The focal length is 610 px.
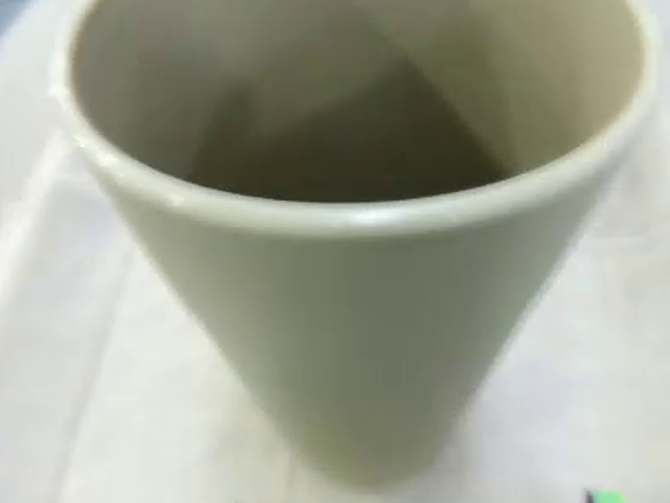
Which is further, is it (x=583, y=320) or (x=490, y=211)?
(x=583, y=320)

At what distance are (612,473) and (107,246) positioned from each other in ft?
0.77

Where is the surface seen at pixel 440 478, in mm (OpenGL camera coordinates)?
(36, -78, -196)

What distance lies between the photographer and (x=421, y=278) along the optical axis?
7.3 cm

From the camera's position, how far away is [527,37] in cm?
11.0

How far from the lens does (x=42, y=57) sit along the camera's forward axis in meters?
0.39

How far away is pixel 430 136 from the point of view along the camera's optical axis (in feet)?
0.47

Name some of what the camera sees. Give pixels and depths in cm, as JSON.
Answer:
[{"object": "cup", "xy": [356, 239], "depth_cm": 6.5}]

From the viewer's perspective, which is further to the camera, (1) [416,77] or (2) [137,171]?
(1) [416,77]

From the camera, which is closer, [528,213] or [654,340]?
[528,213]

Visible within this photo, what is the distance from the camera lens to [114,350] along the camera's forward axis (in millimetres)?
237

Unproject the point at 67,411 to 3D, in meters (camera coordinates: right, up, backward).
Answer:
(-0.107, -0.061, -0.220)

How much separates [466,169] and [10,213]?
0.26m

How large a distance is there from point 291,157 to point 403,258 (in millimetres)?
85

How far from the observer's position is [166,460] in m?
0.21

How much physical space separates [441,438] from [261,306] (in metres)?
0.10

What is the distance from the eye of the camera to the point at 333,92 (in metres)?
0.14

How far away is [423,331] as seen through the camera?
0.286 ft
